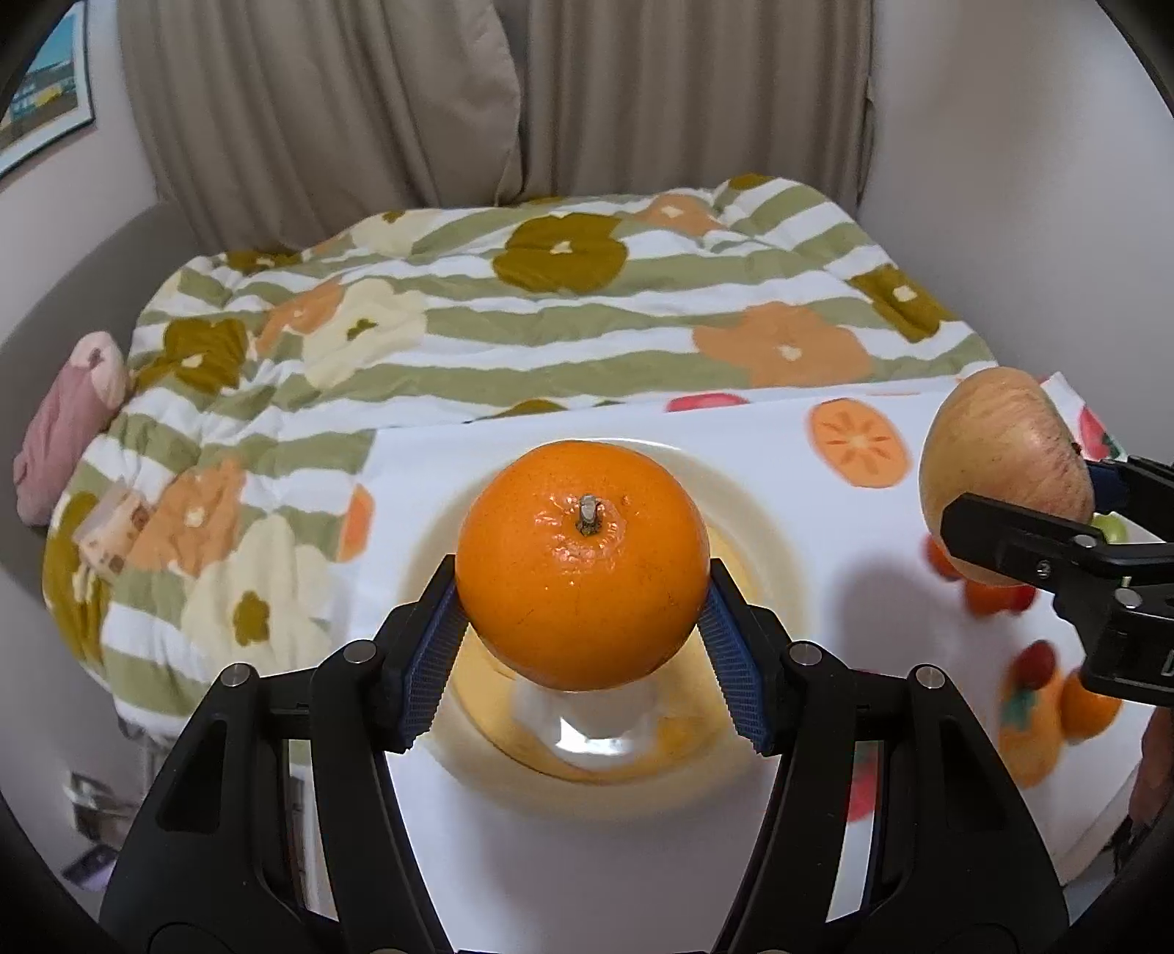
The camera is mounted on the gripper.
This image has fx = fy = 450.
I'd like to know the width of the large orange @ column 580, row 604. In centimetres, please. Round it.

6 cm

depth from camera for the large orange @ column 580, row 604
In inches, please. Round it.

3 in

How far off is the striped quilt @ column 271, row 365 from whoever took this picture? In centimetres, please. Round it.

67 cm

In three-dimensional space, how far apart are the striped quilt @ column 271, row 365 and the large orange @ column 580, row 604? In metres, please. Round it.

0.83 m

